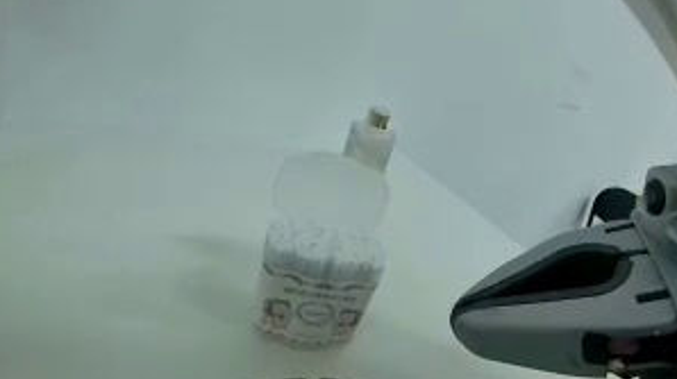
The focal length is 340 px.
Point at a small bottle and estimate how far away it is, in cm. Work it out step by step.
Location: (371, 139)
Edge pixels: (363, 163), (381, 107)
Apparent size = √((381 − 363)² + (163 − 107)²) = 59 px
Physical size ≈ 8.2 cm
Distance = focal length × physical size / apparent size = 340 × 8.2 / 59 = 47.3 cm
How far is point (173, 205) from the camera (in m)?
0.336
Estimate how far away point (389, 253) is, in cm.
34.7
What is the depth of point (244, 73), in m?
0.483
